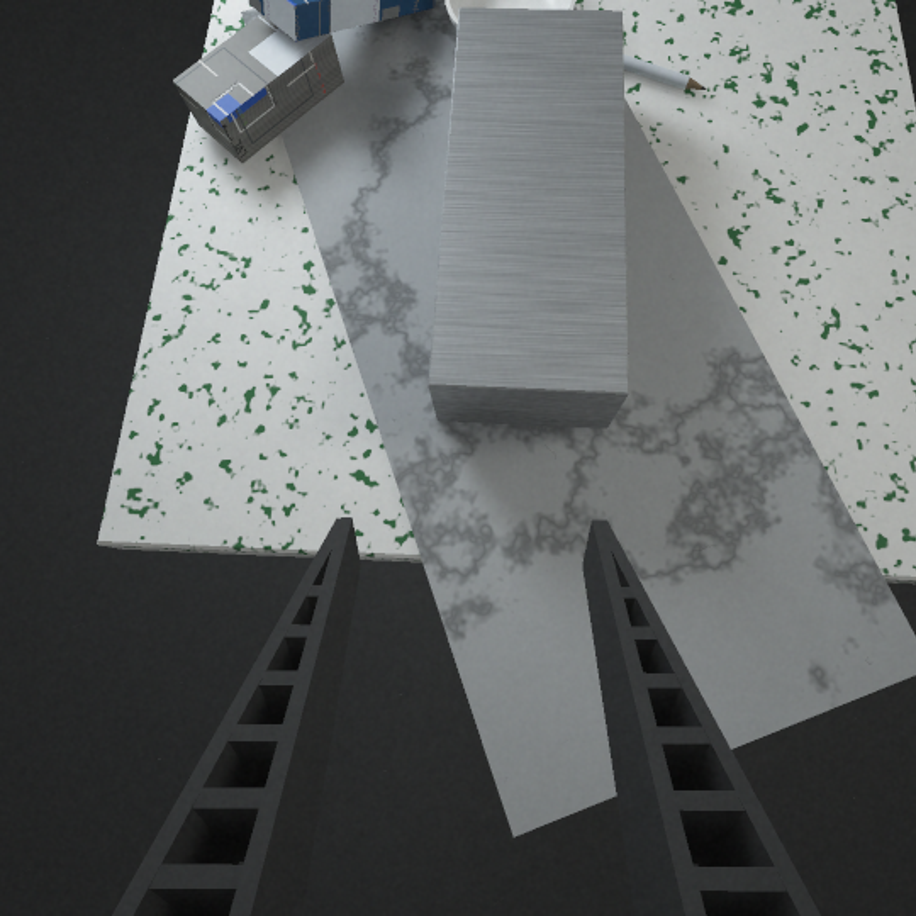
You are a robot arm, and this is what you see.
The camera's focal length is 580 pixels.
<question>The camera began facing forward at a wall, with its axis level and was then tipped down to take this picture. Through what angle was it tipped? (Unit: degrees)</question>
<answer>74</answer>
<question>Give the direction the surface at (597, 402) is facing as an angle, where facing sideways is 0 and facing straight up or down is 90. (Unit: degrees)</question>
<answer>0</answer>
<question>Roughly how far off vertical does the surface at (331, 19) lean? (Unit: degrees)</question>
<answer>0</answer>
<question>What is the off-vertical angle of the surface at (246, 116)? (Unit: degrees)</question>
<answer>0</answer>
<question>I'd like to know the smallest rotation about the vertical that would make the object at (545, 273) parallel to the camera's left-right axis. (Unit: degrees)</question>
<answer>86</answer>
